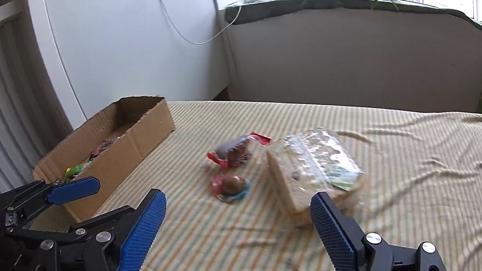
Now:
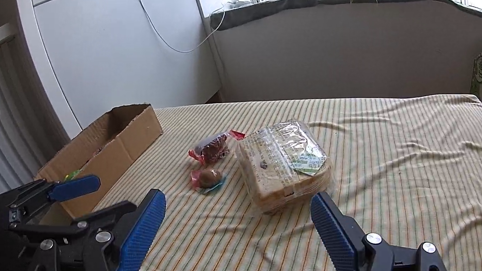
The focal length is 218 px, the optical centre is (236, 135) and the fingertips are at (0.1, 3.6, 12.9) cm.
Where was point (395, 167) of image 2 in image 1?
[418, 184]
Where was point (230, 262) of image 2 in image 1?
out of view
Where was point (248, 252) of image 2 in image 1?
[279, 269]
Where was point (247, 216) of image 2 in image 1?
[277, 230]
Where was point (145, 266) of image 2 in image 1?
out of view
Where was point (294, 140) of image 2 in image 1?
[328, 151]
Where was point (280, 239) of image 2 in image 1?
[313, 256]
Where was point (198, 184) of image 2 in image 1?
[220, 191]
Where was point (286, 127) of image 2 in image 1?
[317, 135]
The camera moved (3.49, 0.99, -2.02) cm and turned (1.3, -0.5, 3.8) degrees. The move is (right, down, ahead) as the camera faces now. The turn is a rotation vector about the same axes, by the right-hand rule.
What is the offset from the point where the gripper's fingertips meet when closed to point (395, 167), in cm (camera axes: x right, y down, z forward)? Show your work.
Same point in image 1: (418, 184)
Lens distortion: too large to triangulate
Estimated depth ≈ 20.0 cm
Right of the camera ≈ 18.3 cm
Down from the camera ≈ 3.7 cm
Offset = (right, down, depth) − fingertips = (18.3, 3.7, 20.0) − (0.1, 3.6, 12.9) = (18.2, 0.1, 7.1) cm
Would the fingertips close on that exact spot? no
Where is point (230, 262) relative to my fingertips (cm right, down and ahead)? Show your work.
Same point in image 1: out of view, so can't triangulate
Estimated depth ≈ 17.0 cm
Right of the camera ≈ -0.5 cm
Down from the camera ≈ 11.3 cm
Offset = (right, down, depth) − fingertips = (-0.5, 11.3, 17.0) − (0.1, 3.6, 12.9) = (-0.6, 7.7, 4.1) cm
Would the fingertips close on that exact spot? no
